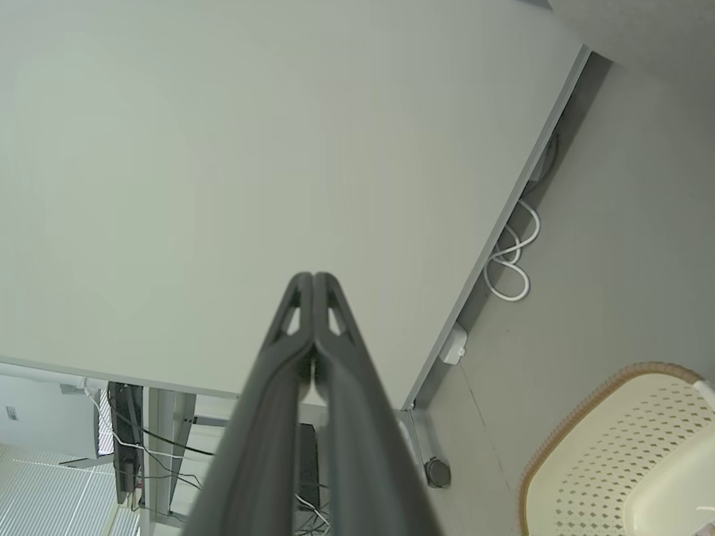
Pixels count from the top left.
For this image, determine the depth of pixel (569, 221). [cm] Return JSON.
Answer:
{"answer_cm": 72.8}
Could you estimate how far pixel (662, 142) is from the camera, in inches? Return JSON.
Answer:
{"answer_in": 22.9}
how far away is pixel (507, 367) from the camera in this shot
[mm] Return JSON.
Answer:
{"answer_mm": 817}
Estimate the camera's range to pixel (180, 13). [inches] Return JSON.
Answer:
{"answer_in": 21.5}
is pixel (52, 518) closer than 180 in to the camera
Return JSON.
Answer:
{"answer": true}
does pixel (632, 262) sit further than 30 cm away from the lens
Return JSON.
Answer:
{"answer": true}
